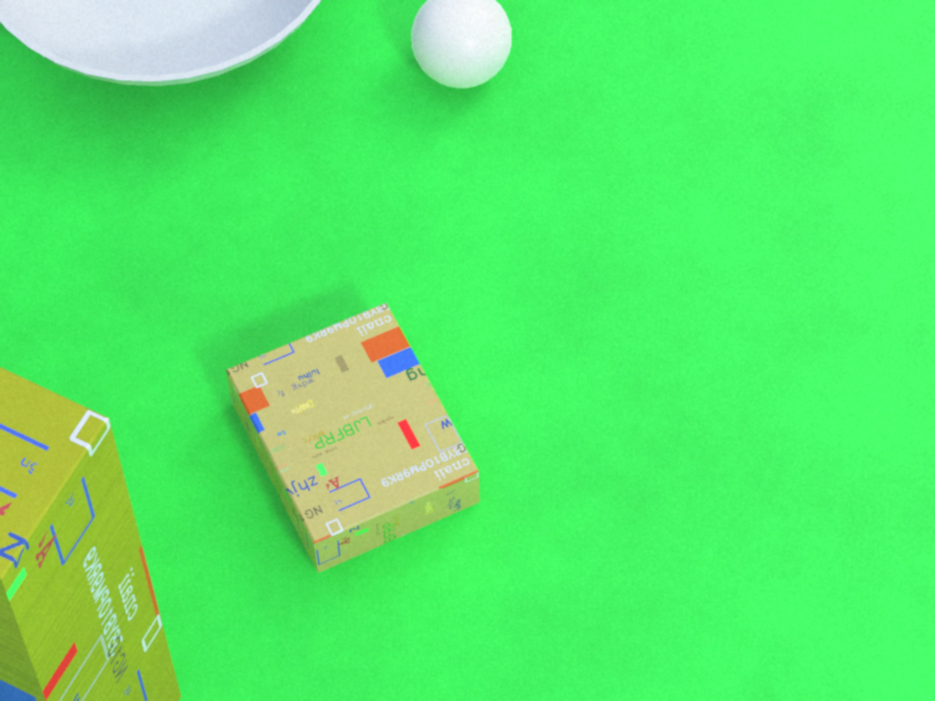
Q: Estimate the true distance between the box at (353, 436) and the ball at (461, 40). A rough figure will do. Spell it out.
A: seven inches
Q: Work out how far the box at (353, 436) is from the camera's viewpoint. A rough figure will do. Spell it out.
A: forty-four inches
Q: How far from the spot at pixel (804, 31) is the spot at pixel (124, 684)? A rough figure will do. Spell it out.
A: seventeen inches
Q: Which one is closer up, the spot at pixel (124, 684) or the ball at (461, 40)?
A: the spot at pixel (124, 684)
Q: Distance, the spot at pixel (196, 687) to the spot at pixel (451, 249)? A rough figure will do. Spell it out.
A: nine inches
Q: How far apart are the spot at pixel (370, 478) and the spot at pixel (228, 387) in real space, point to point? A rough figure will do. Spell it out.
A: three inches
Q: What's the range from the camera to the spot at pixel (228, 387)? A rough figure will do. Spell it out.
A: forty-five inches
